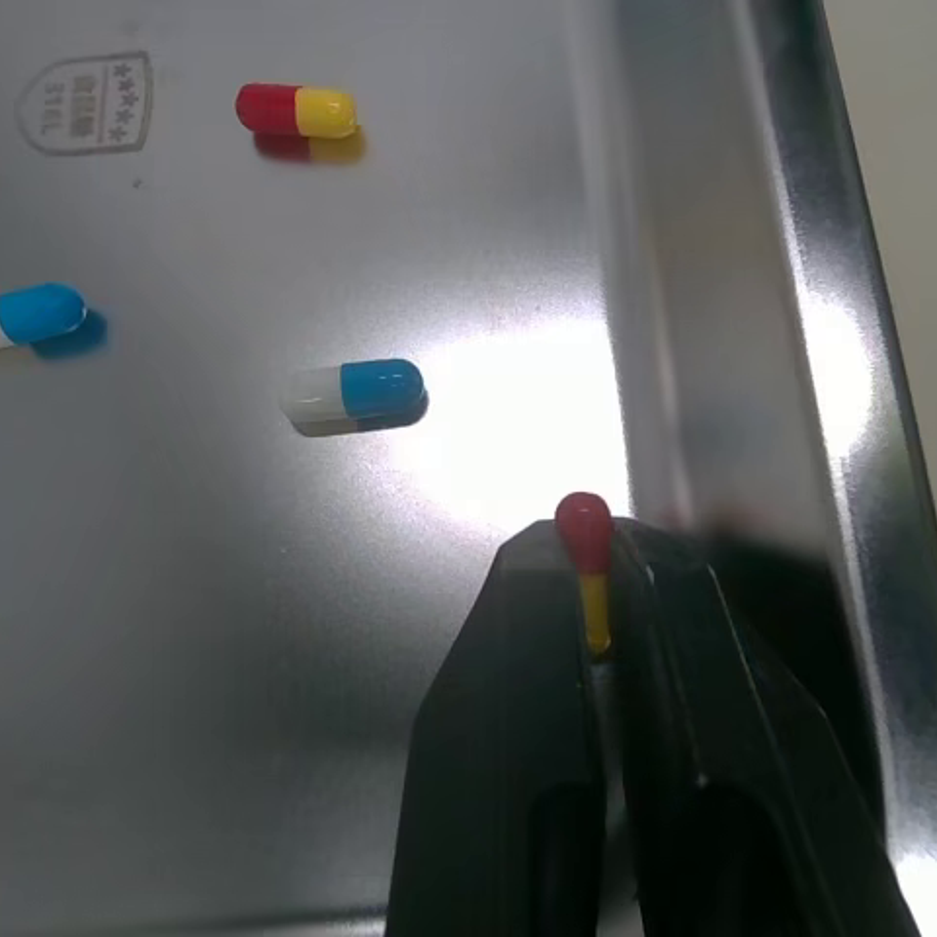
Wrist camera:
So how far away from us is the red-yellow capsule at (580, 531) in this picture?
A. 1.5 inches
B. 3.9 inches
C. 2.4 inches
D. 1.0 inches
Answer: B. 3.9 inches
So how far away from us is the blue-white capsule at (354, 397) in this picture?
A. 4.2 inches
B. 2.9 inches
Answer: A. 4.2 inches
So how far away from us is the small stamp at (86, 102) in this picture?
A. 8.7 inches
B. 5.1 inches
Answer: B. 5.1 inches
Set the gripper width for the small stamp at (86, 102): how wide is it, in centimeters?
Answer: 2.3 centimeters
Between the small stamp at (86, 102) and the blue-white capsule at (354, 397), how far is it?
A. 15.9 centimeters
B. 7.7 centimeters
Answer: B. 7.7 centimeters
